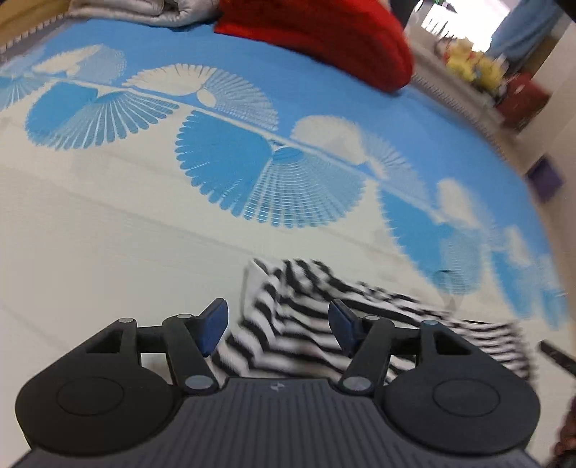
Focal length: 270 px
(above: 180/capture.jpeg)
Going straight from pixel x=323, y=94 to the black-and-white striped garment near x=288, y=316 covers 46.4 cm.
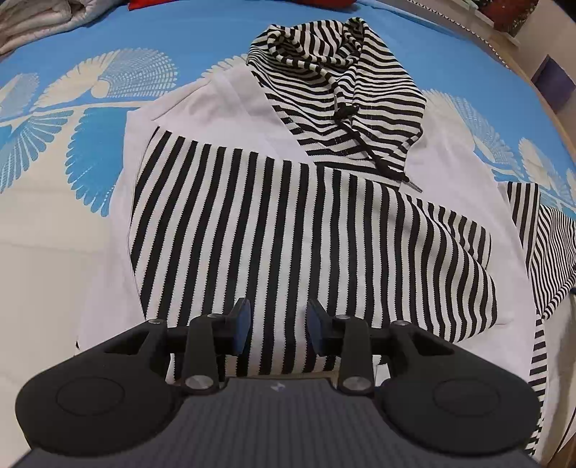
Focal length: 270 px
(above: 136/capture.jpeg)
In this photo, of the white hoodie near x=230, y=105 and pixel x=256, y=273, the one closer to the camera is pixel x=256, y=273.
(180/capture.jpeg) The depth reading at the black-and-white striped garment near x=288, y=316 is 22.6 cm.
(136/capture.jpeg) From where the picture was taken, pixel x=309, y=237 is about 22.0 cm away.
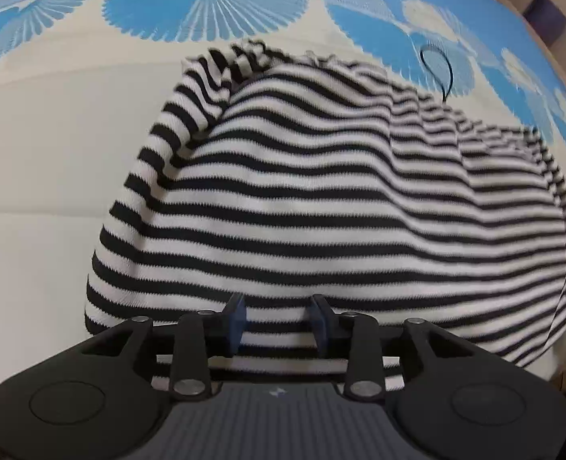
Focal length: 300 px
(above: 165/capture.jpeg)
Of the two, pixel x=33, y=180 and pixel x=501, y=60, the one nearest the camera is pixel x=33, y=180.
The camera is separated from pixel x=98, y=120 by 20.1 cm.
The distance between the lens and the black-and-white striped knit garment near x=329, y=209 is 15.7 cm.
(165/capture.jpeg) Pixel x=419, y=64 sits 33.2 cm from the camera.
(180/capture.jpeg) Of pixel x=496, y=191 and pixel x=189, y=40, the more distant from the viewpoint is pixel x=496, y=191.
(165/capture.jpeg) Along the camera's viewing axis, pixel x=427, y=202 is 17.8 cm out.
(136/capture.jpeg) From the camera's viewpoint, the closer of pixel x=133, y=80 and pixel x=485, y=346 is pixel x=485, y=346.
